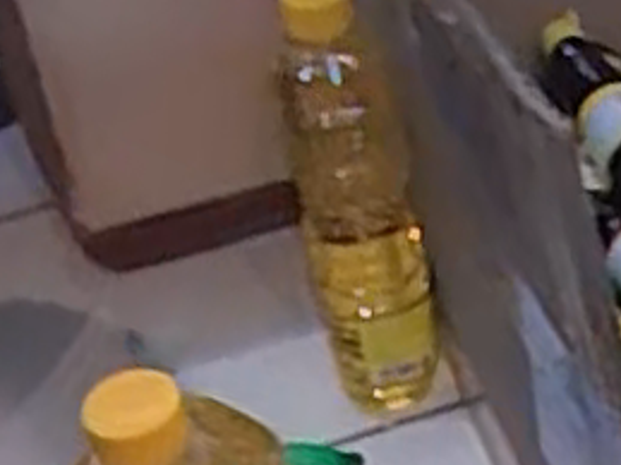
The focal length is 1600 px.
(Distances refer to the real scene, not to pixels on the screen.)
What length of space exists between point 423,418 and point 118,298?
245mm

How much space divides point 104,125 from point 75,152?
23 millimetres

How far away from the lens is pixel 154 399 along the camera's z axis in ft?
1.904

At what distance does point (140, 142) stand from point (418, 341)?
187mm

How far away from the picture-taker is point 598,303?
518 mm

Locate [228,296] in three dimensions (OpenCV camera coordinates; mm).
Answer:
(-51, 41, 1041)

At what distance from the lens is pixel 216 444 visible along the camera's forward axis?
2.034ft

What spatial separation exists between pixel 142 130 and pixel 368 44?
0.157m

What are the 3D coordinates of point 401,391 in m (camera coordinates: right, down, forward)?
(0.051, 0.090, 0.907)

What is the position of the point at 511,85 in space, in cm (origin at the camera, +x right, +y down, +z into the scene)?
(6.2, -4.6, 49.1)

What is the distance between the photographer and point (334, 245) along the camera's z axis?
86.3 cm

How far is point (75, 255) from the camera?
1087 millimetres

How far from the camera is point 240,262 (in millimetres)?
1058

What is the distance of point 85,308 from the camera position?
1.058 m

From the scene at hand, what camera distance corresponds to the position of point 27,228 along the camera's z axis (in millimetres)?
1107

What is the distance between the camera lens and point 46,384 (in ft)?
3.485

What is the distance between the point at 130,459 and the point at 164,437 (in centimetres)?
1.5
